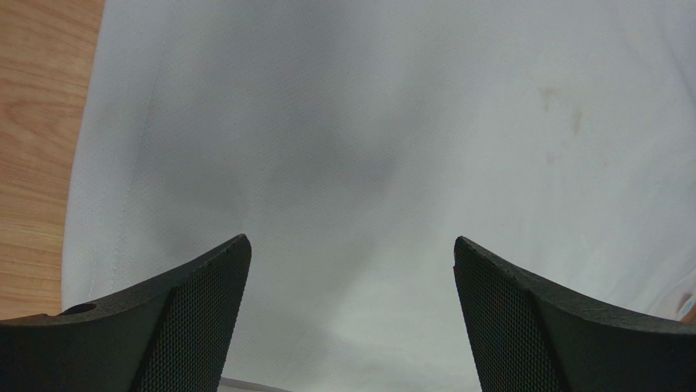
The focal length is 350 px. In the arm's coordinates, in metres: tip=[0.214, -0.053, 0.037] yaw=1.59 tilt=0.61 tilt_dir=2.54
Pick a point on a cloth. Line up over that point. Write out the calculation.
Cloth: at (359, 129)
Where the gripper would land: (327, 213)
Gap right in the picture ≈ 0.016 m
Gap up in the picture ≈ 0.042 m
Picture right, in the arm's axes = (cos(yaw), sin(yaw)) = (cos(1.59), sin(1.59)) = (-0.019, 1.000)
Picture up, in the arm's axes = (-sin(yaw), cos(yaw)) = (-1.000, -0.019)
Move = gap right × picture right + gap up × picture up = 0.016 × (-0.019, 1.000) + 0.042 × (-1.000, -0.019) = (-0.042, 0.015) m
Goal = tip + move = (0.214, -0.053) + (-0.042, 0.015) = (0.172, -0.038) m
Distance to move = √((-0.042)² + 0.015²) = 0.045 m
Lined up to begin with (within 0.02 m)? 0.045 ≥ 0.02, so no
